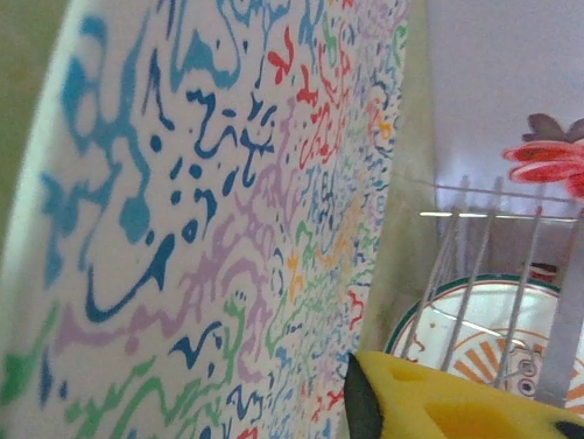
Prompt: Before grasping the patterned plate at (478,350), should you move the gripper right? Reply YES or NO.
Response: YES.

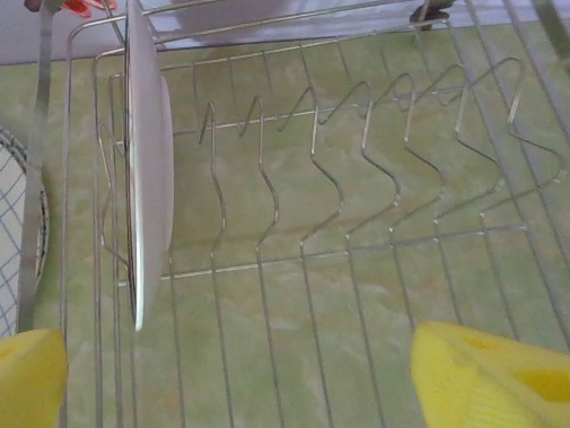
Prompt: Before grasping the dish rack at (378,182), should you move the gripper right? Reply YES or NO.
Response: YES.

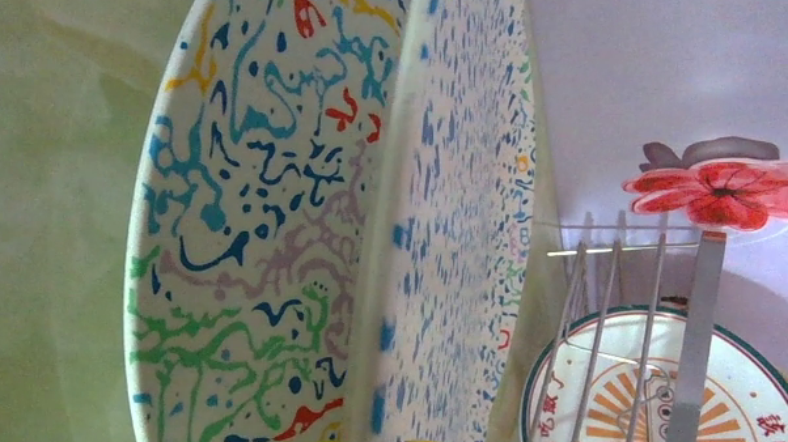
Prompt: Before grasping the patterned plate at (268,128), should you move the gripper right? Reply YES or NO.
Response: NO.

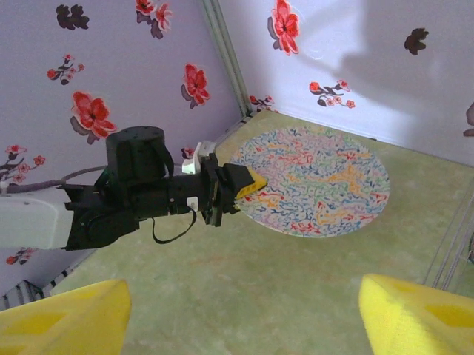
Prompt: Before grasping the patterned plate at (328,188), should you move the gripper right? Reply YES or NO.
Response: YES.

